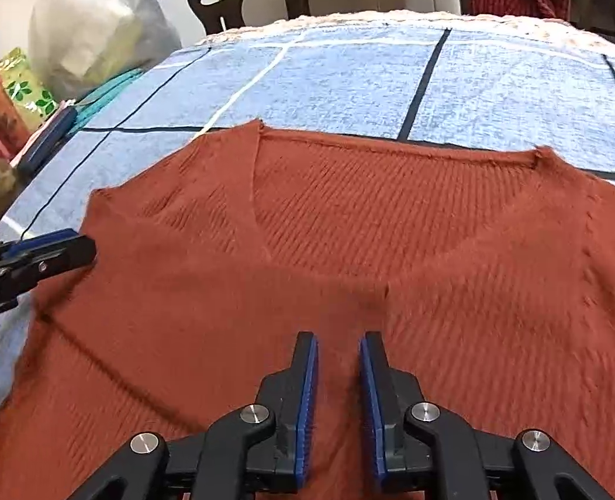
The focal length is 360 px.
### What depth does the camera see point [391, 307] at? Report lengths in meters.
0.134 meters

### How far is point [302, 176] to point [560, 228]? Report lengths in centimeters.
13.8 centimeters

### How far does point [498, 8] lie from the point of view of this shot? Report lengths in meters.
0.686 meters

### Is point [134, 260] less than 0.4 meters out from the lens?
yep

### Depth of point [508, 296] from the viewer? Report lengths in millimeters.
121 millimeters

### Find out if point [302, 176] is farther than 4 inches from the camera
yep

